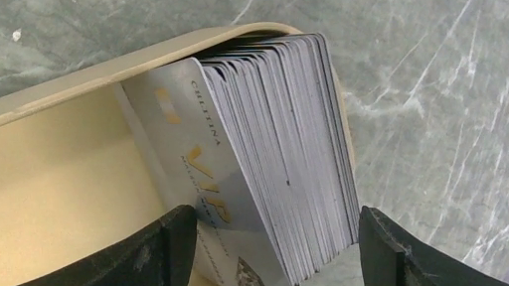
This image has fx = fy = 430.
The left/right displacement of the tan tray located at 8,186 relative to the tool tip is 89mm to the left.
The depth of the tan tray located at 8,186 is 142mm.
